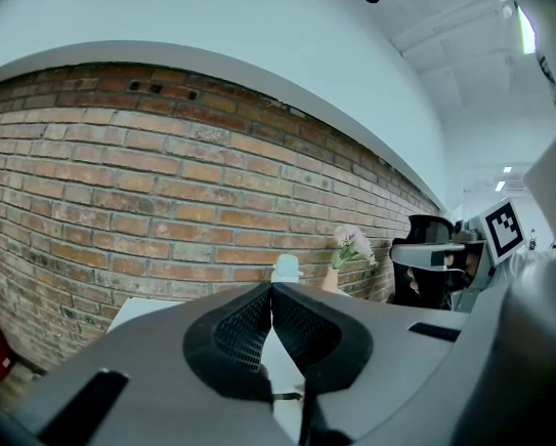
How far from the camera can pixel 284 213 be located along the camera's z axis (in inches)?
20.37

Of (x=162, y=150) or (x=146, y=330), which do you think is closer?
(x=146, y=330)

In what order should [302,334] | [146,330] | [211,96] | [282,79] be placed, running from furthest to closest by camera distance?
[211,96] → [282,79] → [302,334] → [146,330]

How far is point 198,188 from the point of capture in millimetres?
385

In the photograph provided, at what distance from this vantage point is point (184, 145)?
1.152ft

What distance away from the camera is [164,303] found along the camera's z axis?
358 mm

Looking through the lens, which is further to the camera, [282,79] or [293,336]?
[282,79]

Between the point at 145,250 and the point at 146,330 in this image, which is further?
the point at 145,250

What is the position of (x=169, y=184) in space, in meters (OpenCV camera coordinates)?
(-0.290, -0.100, 0.349)

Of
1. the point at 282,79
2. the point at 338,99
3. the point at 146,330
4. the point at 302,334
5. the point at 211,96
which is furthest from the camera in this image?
the point at 338,99

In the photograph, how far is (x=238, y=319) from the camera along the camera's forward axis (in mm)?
67

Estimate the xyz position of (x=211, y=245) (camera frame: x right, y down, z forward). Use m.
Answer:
(-0.190, 0.067, 0.422)

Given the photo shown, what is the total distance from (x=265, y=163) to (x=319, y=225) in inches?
12.24

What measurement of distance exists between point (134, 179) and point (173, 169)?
0.11 metres

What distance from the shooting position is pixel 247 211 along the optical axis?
0.46m

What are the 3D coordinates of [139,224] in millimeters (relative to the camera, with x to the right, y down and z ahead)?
(-365, 11, 324)

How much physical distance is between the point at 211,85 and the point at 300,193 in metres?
0.47

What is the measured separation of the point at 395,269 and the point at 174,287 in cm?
112.4

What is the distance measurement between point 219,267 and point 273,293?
389 mm

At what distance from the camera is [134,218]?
316mm

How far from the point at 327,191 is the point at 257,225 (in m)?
0.32

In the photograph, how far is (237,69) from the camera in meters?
0.29

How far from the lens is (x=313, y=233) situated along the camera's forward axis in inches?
23.07
